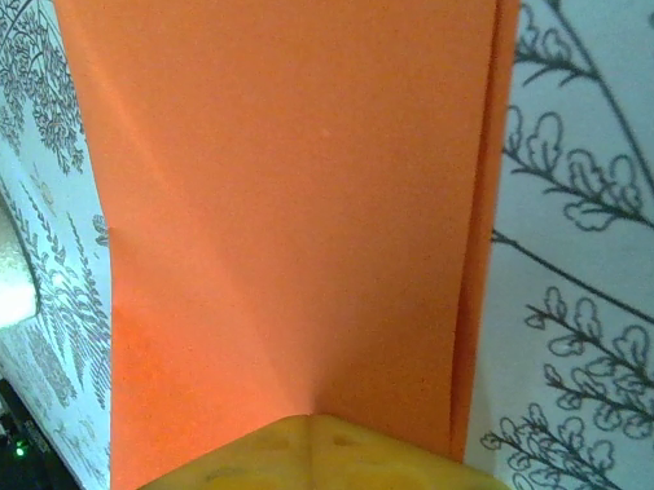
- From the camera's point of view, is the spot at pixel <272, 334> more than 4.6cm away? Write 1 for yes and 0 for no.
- 1
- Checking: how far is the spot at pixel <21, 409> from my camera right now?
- Maybe 43.2cm.
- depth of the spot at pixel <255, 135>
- Roughly 7.3cm from the viewpoint.
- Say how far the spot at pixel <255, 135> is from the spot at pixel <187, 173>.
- 2.2cm
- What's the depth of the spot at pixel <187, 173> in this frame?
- It's about 9.0cm away.
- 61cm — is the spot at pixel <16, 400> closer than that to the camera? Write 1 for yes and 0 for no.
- 1
